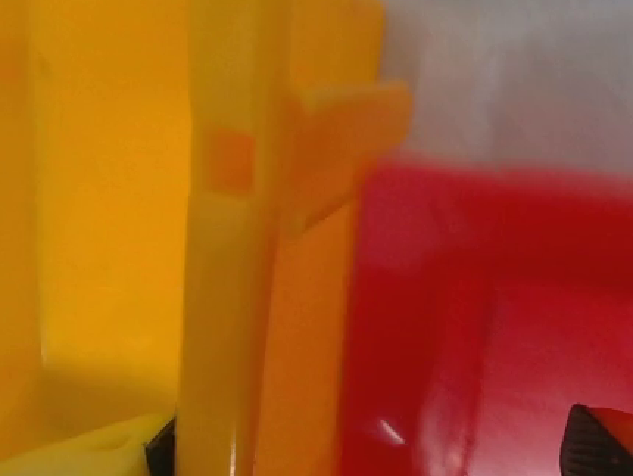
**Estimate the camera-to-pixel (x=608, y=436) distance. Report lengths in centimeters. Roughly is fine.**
About 8 centimeters from the camera.

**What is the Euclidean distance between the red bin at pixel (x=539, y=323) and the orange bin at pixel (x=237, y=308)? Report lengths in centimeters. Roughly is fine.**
roughly 8 centimeters

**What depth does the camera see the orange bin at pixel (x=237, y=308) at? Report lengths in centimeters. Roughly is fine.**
Its depth is about 7 centimeters.

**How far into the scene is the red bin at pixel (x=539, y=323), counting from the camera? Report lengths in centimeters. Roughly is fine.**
Estimated at 13 centimeters.

